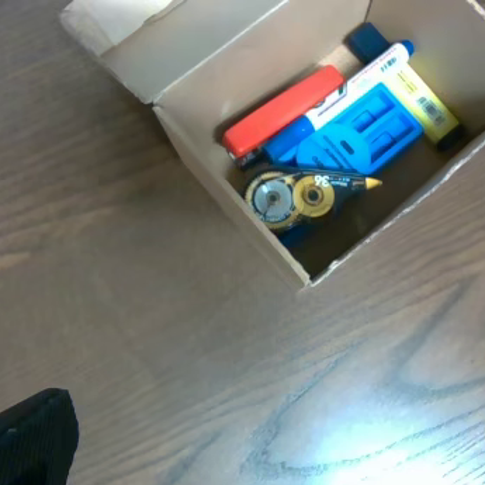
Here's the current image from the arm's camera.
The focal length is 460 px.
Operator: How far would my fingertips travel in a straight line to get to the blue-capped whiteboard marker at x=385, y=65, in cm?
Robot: 31.2 centimetres.
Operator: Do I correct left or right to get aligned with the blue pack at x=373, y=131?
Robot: Right.
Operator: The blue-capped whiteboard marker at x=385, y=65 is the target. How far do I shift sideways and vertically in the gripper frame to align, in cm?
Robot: Right by 7.8 centimetres, then up by 4.9 centimetres.
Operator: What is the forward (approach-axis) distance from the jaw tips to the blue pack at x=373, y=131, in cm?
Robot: 27.3 centimetres.
